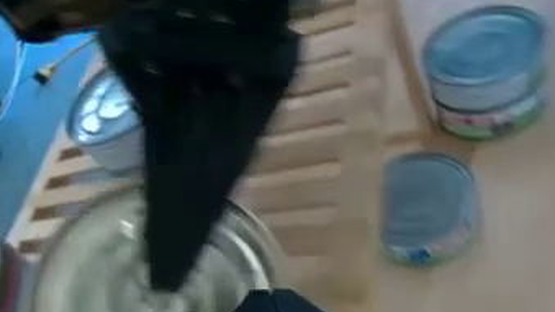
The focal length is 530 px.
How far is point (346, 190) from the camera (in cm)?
25.1
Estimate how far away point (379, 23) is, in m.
0.307
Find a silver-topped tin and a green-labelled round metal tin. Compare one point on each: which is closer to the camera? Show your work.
Silver-topped tin: pixel (102, 126), depth: about 33.1 cm
Green-labelled round metal tin: pixel (429, 191), depth: about 38.9 cm
Depths: 33.1 < 38.9
Closer to the camera: silver-topped tin
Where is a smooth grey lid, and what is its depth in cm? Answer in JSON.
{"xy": [483, 46], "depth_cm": 39.4}
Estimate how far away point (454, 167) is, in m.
0.389
